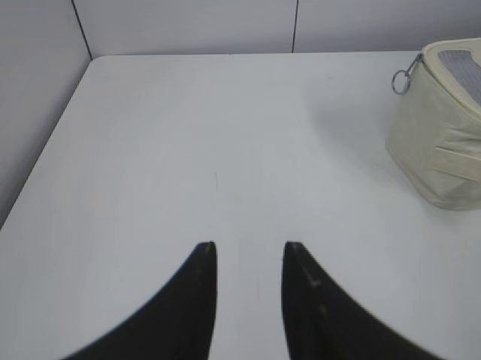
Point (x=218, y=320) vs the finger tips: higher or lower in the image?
Lower
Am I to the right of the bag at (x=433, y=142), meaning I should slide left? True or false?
False
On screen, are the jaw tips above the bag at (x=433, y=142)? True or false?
False
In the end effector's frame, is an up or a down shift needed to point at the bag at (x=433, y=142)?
down
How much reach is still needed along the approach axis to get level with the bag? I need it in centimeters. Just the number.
30.8
